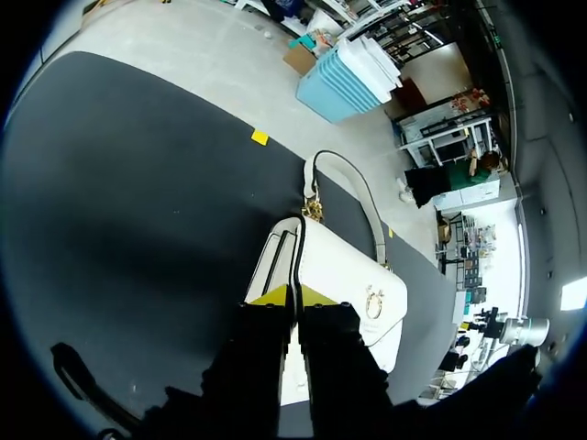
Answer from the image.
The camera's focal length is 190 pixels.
Question: I'd like the distance from the camera to the spot at (x=290, y=51).
Answer: Its depth is about 1295 mm.

Question: I'd like the distance from the camera to the spot at (x=459, y=231).
Answer: Its depth is about 4057 mm.

Question: I'd like the distance from the camera to the spot at (x=419, y=328).
Answer: Its depth is about 405 mm.

Question: I'd like the distance from the camera to the spot at (x=398, y=272).
Answer: Its depth is about 323 mm.

Question: I'd like the distance from the camera to the spot at (x=145, y=183).
Answer: Its depth is about 108 mm.

